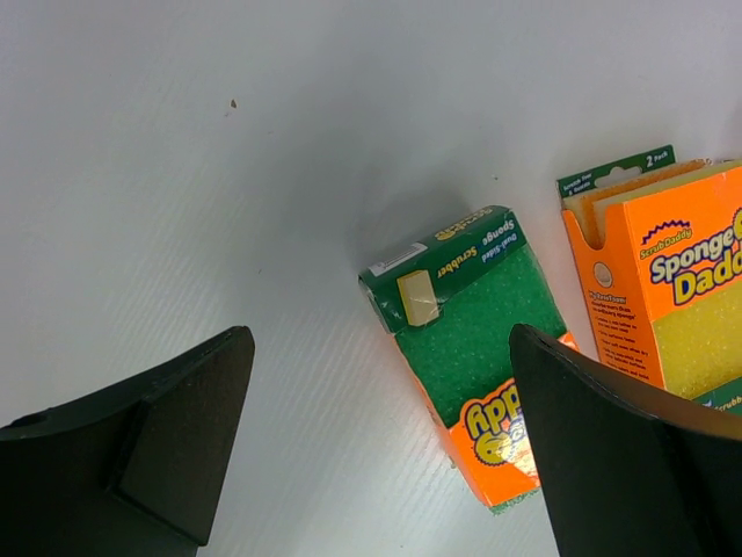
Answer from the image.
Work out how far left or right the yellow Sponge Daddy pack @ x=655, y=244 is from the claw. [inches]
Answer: right by 4.8in
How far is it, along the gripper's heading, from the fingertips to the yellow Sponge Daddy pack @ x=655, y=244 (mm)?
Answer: about 58mm
